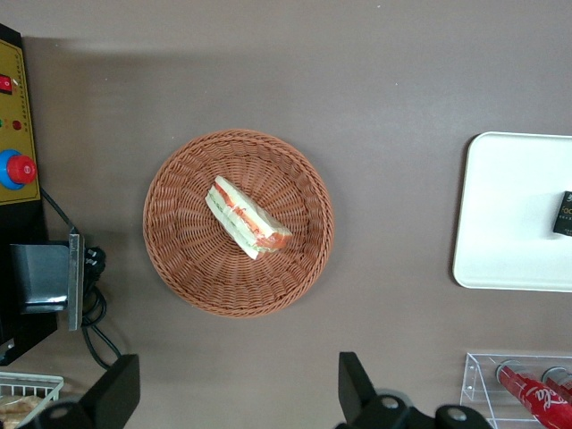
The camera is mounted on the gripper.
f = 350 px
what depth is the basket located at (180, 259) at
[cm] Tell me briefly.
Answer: Close to 56.6 centimeters.
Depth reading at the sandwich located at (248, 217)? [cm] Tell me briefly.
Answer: Its depth is about 47.9 centimeters.
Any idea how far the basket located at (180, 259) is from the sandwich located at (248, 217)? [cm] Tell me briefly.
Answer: My estimate is 16.4 centimeters.
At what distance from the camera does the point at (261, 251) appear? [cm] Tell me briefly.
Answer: 46.4 centimeters from the camera.
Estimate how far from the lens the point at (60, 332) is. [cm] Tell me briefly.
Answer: The point at (60, 332) sits about 61.1 centimeters away.
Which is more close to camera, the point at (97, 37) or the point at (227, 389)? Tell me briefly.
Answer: Should be the point at (97, 37).
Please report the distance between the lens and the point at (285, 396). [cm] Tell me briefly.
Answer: Looks like 63.6 centimeters.
